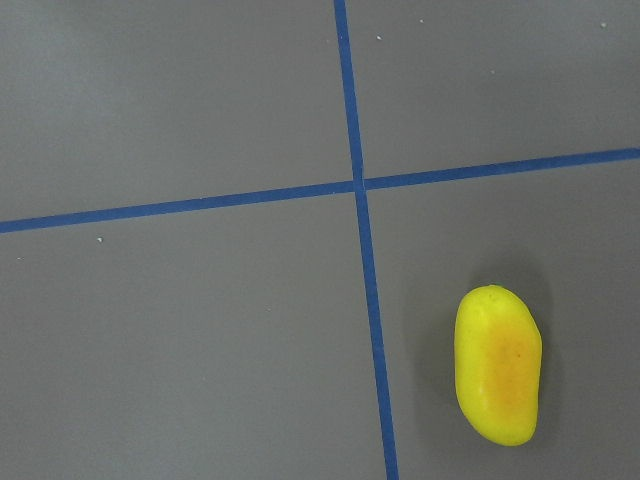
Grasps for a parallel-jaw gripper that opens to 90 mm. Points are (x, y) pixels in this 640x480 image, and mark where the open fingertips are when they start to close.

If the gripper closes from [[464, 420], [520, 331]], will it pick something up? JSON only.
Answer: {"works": false, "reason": "finger_hits_object"}

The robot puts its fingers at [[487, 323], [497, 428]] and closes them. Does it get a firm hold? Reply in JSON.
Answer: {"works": false, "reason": "too_narrow"}

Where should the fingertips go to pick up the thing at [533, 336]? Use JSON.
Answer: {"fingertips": [[438, 359], [545, 364]]}

